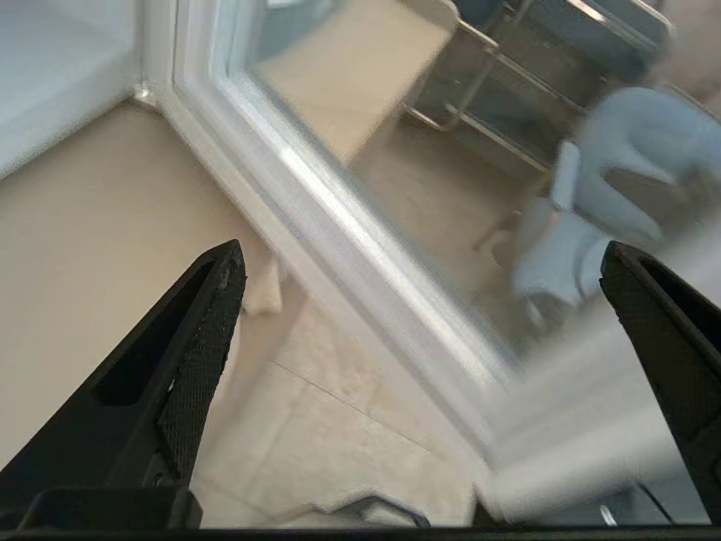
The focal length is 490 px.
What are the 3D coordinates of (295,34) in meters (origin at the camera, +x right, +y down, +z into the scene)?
(-0.071, -0.257, 0.537)

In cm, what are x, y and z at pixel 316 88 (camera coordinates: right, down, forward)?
(-4.5, -19.0, 51.2)

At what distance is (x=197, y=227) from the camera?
1.176 feet

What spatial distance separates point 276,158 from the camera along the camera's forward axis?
339 millimetres

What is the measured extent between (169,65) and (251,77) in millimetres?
57

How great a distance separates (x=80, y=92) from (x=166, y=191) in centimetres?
8.1

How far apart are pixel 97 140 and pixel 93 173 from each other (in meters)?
0.03

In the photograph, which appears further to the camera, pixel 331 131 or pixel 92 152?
pixel 331 131

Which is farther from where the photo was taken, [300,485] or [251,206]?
[300,485]

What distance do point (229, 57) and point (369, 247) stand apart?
15.8 centimetres

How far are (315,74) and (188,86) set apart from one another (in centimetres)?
22.0

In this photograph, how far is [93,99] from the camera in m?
0.33

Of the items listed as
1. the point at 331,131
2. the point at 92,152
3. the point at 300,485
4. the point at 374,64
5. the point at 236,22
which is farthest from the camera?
the point at 300,485

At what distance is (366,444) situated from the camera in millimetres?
1171

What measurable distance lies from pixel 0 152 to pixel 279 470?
977mm

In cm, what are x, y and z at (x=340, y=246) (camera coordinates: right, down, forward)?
(-1.3, -1.6, 33.6)

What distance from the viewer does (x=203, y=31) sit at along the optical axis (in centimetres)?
30.8

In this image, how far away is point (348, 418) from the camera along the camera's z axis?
117.8cm

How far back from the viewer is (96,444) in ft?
0.24

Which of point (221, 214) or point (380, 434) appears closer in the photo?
point (221, 214)

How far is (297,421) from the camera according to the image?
1.18m

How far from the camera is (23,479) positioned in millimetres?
67

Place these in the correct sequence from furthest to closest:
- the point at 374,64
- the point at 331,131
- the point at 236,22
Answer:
the point at 374,64 → the point at 331,131 → the point at 236,22
